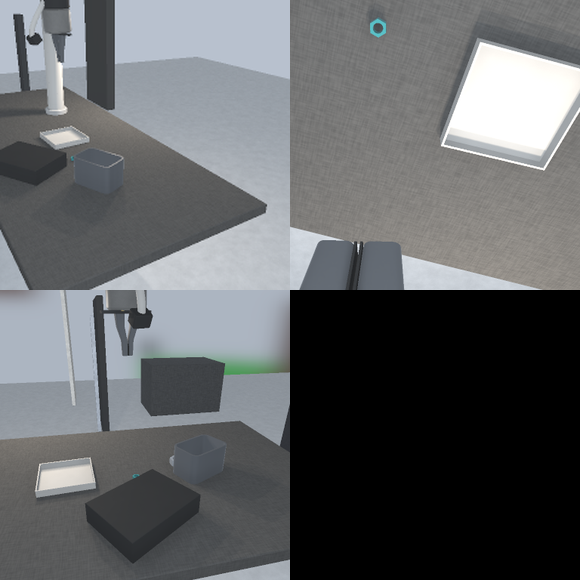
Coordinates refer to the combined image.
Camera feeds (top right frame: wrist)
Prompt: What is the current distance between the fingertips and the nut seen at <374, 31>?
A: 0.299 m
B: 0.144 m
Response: A

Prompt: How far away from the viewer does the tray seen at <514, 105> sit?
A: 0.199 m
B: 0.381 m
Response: B

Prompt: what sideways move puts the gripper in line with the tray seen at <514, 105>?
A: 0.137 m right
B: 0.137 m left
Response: A

